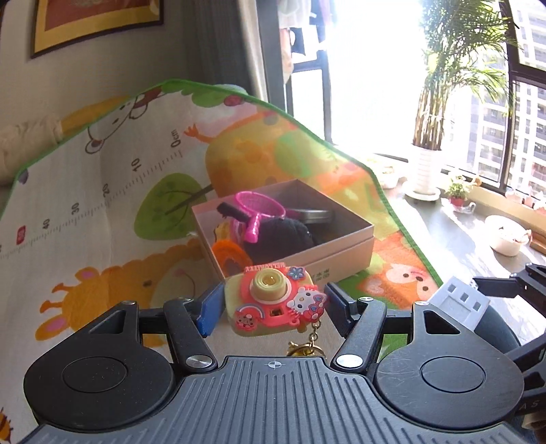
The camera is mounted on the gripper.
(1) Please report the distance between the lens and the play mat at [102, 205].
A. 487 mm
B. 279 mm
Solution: A
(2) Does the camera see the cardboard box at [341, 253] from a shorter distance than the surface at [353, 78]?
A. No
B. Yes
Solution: B
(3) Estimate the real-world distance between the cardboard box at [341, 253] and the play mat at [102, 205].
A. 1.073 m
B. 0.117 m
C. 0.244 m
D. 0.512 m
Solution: D
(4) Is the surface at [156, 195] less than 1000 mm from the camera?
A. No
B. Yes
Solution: B
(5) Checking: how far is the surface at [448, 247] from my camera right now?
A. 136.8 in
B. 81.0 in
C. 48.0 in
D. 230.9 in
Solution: C
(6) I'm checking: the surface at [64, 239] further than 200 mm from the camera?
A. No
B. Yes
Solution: B
